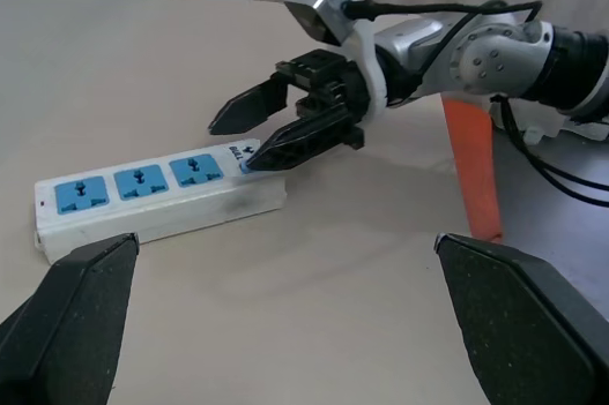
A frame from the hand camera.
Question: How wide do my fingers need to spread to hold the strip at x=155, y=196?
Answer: 0.060 meters

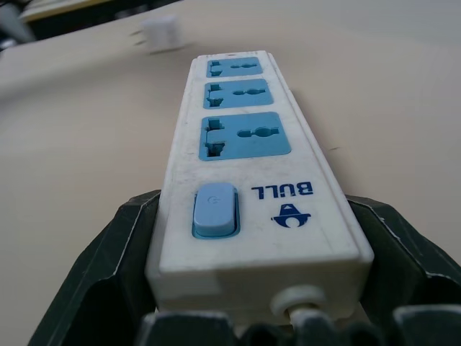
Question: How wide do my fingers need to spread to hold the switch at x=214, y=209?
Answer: 0.012 meters

